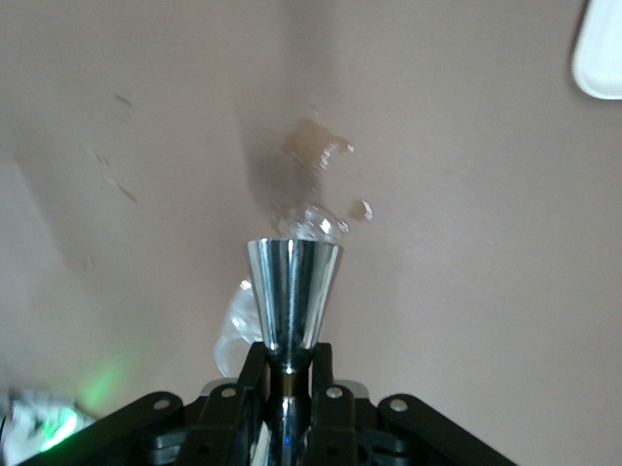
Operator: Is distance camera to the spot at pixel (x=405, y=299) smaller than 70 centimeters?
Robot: Yep
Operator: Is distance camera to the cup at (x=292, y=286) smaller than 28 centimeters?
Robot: Yep
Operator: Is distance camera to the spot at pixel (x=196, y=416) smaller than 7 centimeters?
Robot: Nope
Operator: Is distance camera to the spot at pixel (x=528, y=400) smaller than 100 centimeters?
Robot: Yep
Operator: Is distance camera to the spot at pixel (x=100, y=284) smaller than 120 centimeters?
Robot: Yep
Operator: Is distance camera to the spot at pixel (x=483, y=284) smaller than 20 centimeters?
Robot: Nope
